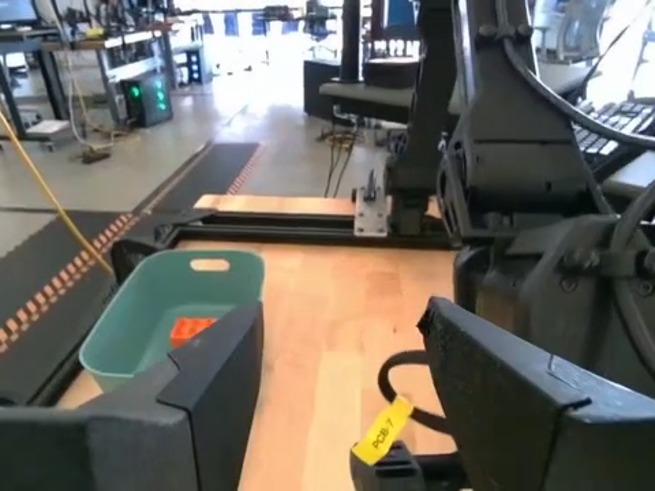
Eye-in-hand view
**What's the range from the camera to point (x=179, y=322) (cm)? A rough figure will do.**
50

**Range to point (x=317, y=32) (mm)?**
5059

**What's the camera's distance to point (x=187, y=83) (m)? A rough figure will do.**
5.81

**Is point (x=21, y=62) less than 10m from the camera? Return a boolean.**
True

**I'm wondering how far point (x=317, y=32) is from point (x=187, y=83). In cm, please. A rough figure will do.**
193

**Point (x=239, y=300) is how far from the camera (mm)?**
538

